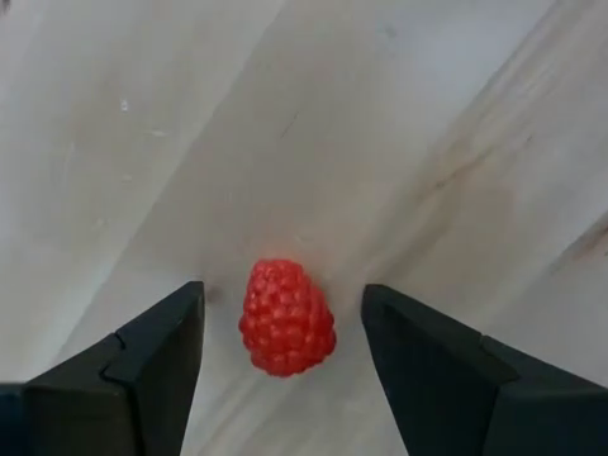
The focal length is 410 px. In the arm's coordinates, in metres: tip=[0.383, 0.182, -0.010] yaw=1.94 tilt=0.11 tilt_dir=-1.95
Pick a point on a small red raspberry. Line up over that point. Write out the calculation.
Small red raspberry: pixel (286, 316)
Going straight down, the gripper lands at: (294, 303)
Gap right in the image ≈ -0.002 m
Gap up in the image ≈ 0.002 m
Image right, in the arm's axes = (cos(yaw), sin(yaw)) = (cos(1.94), sin(1.94)) = (-0.361, 0.933)
Image up, in the arm's axes = (-sin(yaw), cos(yaw)) = (-0.933, -0.361)
Move = gap right × image right + gap up × image up = -0.002 × (-0.361, 0.933) + 0.002 × (-0.933, -0.361) = (-0.001, -0.003) m
Target = tip + move = (0.383, 0.182) + (-0.001, -0.003) = (0.382, 0.179) m
Length of the move = √((-0.001)² + (-0.003)²) = 0.003 m
Already lined up (within 0.02 m)? 0.003 < 0.02, so yes
